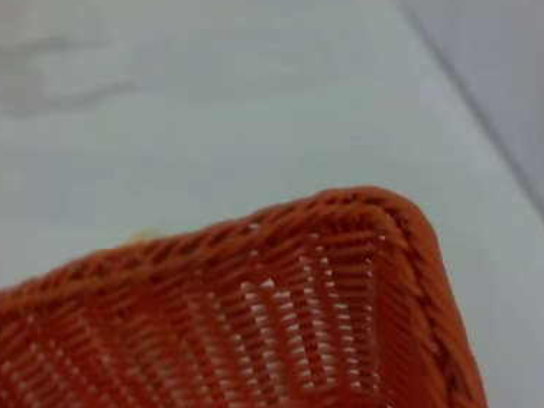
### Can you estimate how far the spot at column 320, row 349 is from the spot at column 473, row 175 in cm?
~22cm

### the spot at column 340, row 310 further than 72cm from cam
no

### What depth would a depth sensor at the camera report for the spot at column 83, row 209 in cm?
~50cm

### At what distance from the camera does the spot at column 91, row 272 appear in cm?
~33cm

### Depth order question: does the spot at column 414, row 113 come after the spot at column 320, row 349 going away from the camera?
yes

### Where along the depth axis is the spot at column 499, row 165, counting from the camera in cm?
~55cm

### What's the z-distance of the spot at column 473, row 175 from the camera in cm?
~54cm

